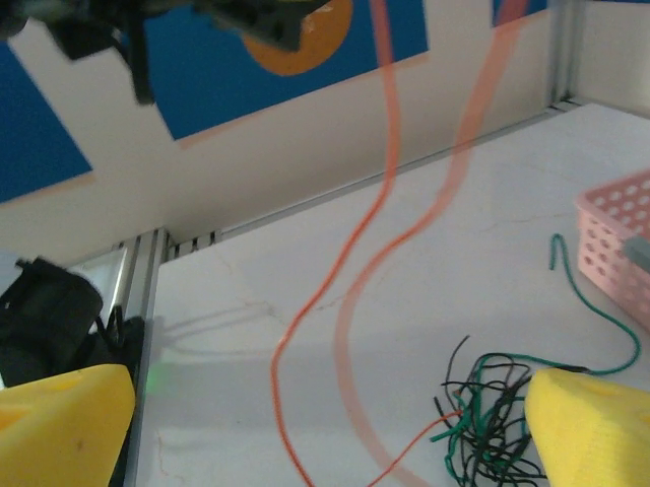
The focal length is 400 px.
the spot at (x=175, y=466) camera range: 32.1 cm
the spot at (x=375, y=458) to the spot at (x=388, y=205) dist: 32.8 cm
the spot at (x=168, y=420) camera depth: 35.8 cm
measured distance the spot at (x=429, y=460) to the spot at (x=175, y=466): 20.2 cm
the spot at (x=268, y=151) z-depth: 62.7 cm
